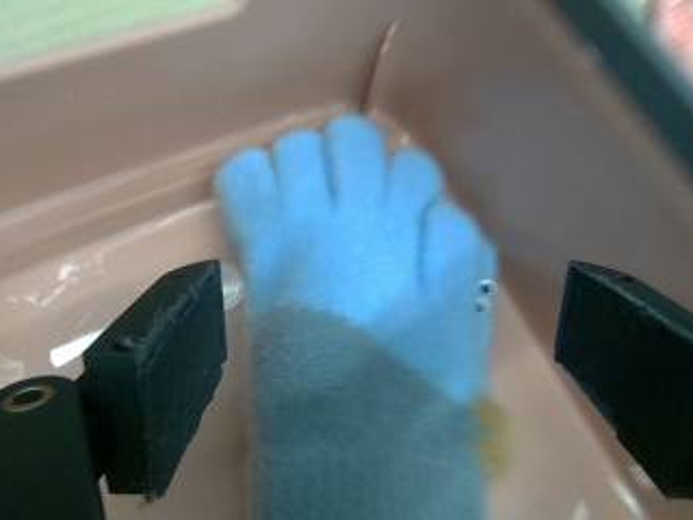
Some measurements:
Which is farther away in this picture, the surface at column 358, row 265 or the surface at column 633, row 63? Tell me briefly.
It's the surface at column 358, row 265.

Depth reading at the surface at column 252, row 291? Tell me briefly.
132 millimetres or so.

The surface at column 206, row 490 is how far from the camera? Tell me briefly.
Roughly 139 millimetres from the viewpoint.

How far is the surface at column 598, row 224 from where the picture was taken? Tell me briefly.
121 millimetres, roughly.

What is the distance between the camera and the surface at column 512, row 224? Tell me briefly.
About 150 millimetres.

dist the surface at column 652, row 464 to the surface at column 512, row 224? Tell me briefly.
I get 89 millimetres.

Looking at this photo, what's the depth of the surface at column 652, row 464? Tell me briefly.
It's 73 millimetres away.

